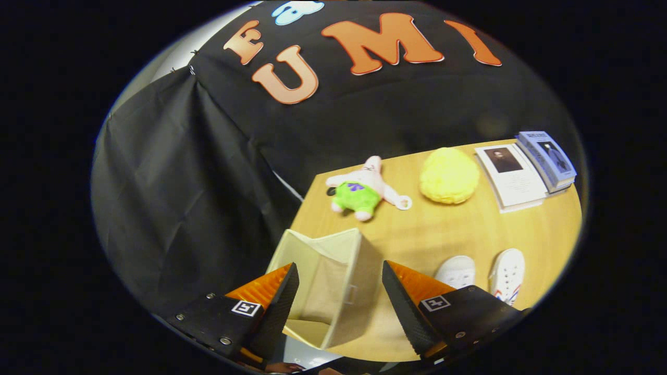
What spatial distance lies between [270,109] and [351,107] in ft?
1.310

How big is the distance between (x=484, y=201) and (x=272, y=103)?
942 mm

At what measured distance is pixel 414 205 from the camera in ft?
1.519

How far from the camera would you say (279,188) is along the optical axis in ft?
3.356

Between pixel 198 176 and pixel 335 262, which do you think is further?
pixel 198 176

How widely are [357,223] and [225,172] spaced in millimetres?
748

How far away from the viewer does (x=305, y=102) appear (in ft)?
2.099

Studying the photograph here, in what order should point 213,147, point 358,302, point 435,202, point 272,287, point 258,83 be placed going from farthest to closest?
1. point 213,147
2. point 258,83
3. point 435,202
4. point 358,302
5. point 272,287

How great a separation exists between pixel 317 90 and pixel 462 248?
2.585 ft

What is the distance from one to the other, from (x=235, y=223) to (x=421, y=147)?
99.7cm

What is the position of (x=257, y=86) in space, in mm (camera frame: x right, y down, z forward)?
(-385, -587, 588)

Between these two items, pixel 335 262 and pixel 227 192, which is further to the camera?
pixel 227 192

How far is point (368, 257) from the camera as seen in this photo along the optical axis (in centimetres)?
30.7

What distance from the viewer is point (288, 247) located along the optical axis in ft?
1.290

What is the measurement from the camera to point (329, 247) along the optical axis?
0.360 m

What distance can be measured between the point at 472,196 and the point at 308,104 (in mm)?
735

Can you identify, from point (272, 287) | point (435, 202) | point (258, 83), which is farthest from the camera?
point (258, 83)

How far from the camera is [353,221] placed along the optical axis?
53.4cm

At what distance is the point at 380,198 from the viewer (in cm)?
48.3

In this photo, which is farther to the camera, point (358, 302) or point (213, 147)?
point (213, 147)

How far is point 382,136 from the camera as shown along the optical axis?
690mm

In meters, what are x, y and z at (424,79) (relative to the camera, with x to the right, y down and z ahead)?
(0.305, -0.466, 0.411)

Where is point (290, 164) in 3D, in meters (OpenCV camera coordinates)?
(-0.286, -0.203, 0.987)
